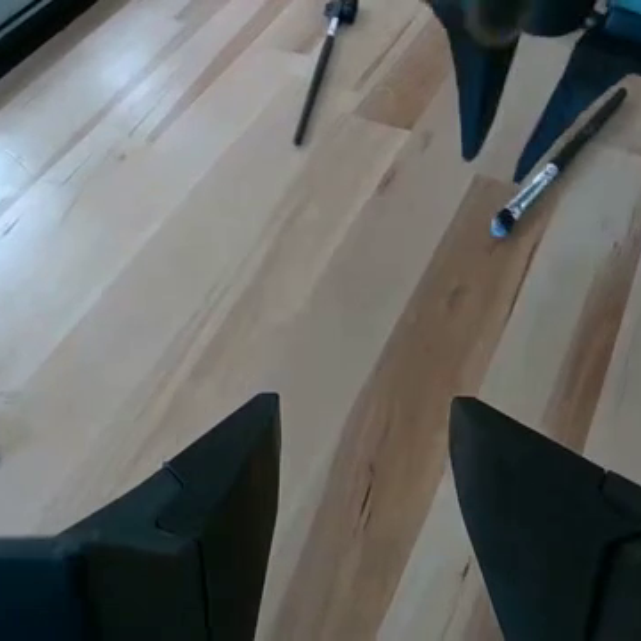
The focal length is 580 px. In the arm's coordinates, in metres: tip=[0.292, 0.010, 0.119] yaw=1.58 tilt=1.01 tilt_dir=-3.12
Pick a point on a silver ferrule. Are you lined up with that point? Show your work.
Silver ferrule: at (526, 196)
Going straight down, the gripper lands at: (359, 584)
Offset right in the image ≈ 0.091 m
Offset up in the image ≈ 0.178 m
Image right, in the arm's axes = (cos(yaw), sin(yaw)) = (cos(1.58), sin(1.58)) = (-0.009, 1.000)
Image up, in the arm's axes = (-sin(yaw), cos(yaw)) = (-1.000, -0.009)
Move = offset right * image right + offset up * image up = 0.091 * (-0.009, 1.000) + 0.178 * (-1.000, -0.009) = (-0.179, 0.089) m
Goal = tip + move = (0.292, 0.010) + (-0.179, 0.089) = (0.113, 0.099) m
Length of the move = sqrt((-0.179)^2 + 0.089^2) = 0.200 m
Lined up (within 0.02 m)? 0.200 >= 0.02, so no
